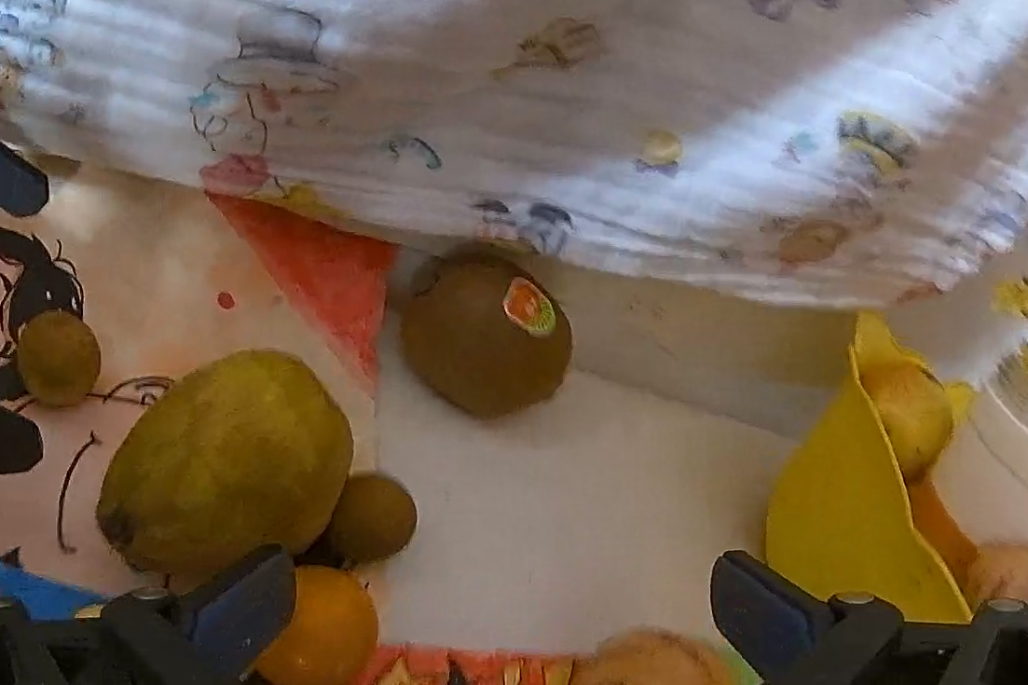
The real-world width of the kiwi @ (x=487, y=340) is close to 7 centimetres.
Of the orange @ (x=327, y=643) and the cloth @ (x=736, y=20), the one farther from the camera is the cloth.
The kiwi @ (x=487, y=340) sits 25 centimetres from the camera.
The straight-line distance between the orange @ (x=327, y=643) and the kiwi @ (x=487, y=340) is 13 centimetres.
